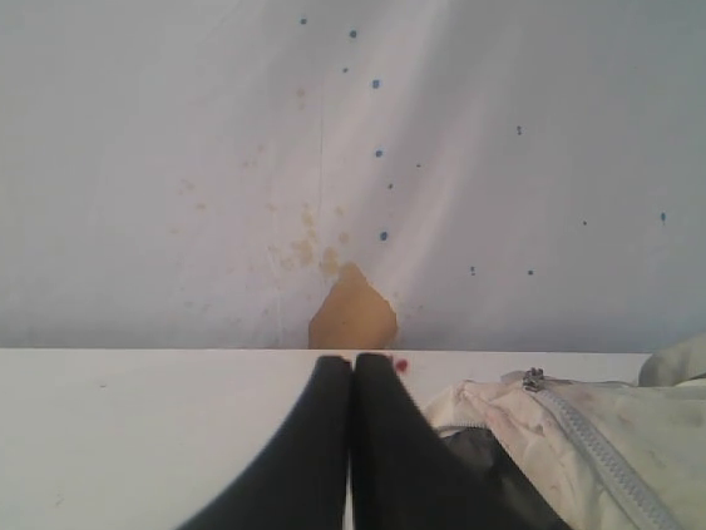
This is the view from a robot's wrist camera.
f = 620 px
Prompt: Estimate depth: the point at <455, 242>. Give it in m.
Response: 0.774

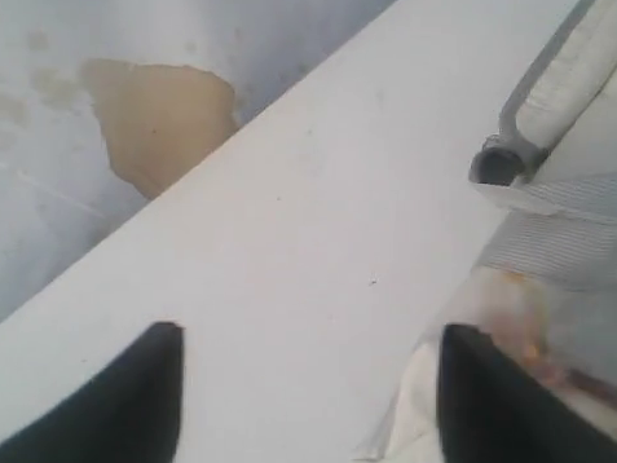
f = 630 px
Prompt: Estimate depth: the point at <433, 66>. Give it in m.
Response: 0.423

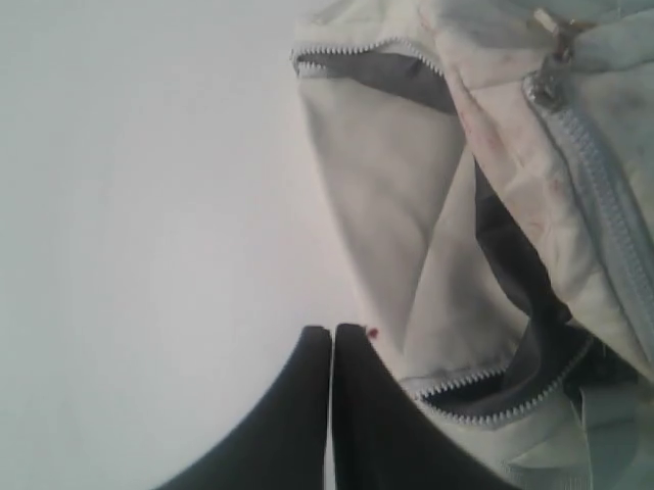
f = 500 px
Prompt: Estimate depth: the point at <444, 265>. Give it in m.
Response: 0.282

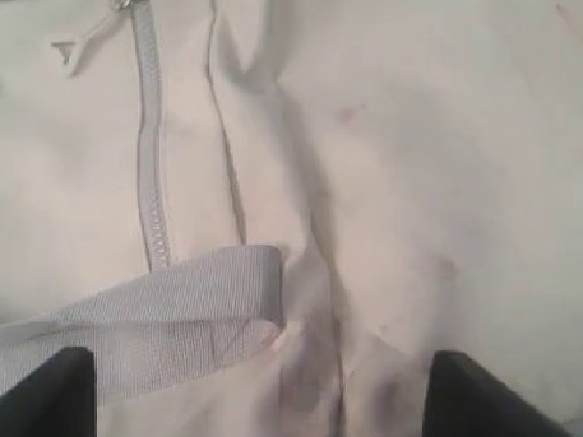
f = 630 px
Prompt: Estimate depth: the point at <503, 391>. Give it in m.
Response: 0.102

